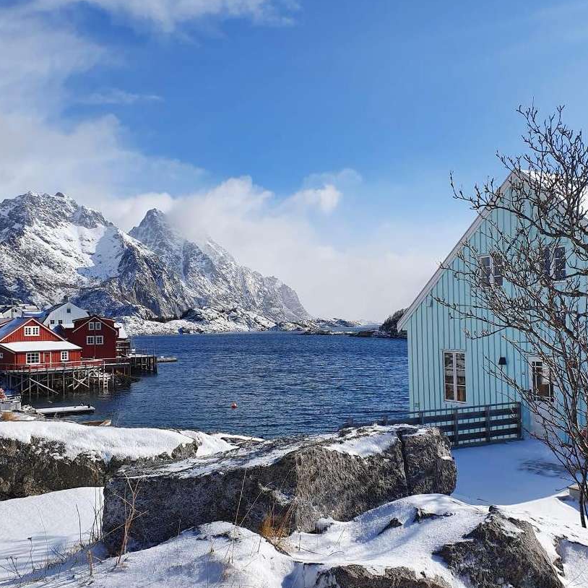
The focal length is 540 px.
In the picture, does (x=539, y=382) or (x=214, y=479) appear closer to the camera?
(x=214, y=479)

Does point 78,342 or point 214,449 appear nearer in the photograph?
point 214,449

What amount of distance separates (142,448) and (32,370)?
53.3 m

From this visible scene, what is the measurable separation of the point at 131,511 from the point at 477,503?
6290mm

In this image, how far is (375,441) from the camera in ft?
18.4

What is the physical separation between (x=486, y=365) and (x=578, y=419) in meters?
2.85

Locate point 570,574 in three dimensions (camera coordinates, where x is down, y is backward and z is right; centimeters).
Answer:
(197, -372, 193)

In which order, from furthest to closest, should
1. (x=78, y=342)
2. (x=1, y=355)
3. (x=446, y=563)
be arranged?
(x=78, y=342) → (x=1, y=355) → (x=446, y=563)

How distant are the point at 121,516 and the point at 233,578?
6.23 ft

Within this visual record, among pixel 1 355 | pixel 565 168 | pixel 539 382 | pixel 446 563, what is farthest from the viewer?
pixel 1 355

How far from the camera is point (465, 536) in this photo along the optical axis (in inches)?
144

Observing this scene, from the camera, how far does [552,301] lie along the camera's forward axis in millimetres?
5171

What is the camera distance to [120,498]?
4.64 metres

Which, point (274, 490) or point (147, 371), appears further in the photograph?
point (147, 371)

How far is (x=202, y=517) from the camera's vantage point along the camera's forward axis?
180 inches

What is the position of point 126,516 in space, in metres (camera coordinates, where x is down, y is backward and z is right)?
(1.87, -4.52, -1.41)

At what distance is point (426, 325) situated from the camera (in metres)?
17.9

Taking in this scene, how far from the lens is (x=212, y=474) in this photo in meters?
4.74

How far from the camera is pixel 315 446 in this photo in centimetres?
511

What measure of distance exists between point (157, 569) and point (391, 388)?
153 ft

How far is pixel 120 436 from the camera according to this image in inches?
326

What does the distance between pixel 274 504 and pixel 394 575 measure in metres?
1.54

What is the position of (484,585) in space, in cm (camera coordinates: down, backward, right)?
(185, -338, 121)
